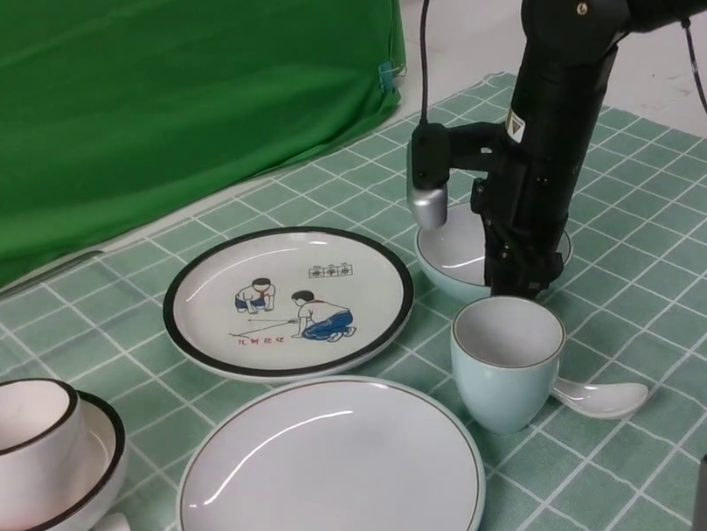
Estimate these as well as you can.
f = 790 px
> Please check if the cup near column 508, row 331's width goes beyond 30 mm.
yes
